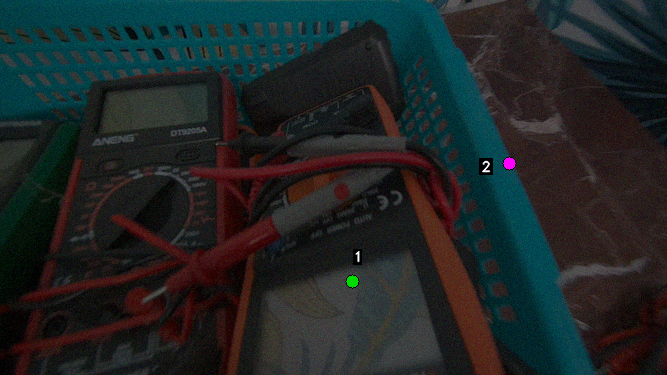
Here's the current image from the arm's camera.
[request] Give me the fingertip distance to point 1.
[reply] 26 millimeters
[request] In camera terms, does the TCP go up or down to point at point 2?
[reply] up
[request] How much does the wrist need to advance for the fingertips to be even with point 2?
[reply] 66 millimeters
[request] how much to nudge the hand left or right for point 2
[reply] right by 90 millimeters
